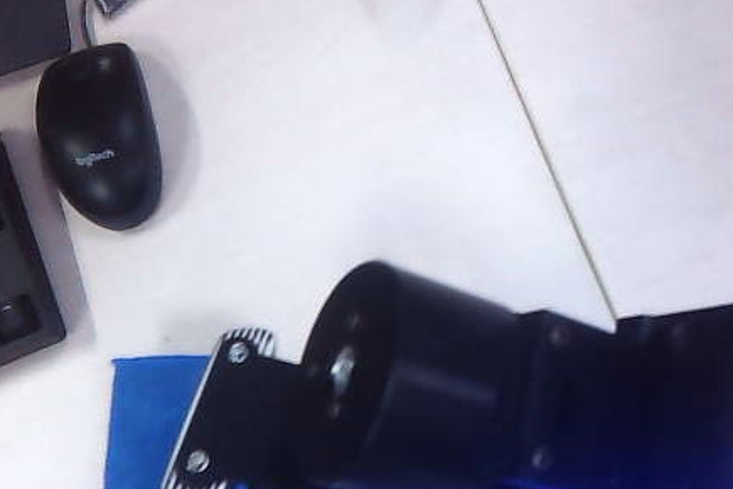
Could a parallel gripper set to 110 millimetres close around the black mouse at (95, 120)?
Yes.
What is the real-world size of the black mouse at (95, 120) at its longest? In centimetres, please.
Roughly 10.3 centimetres.
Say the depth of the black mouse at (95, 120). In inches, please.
The camera is 16.1 inches from the black mouse at (95, 120).
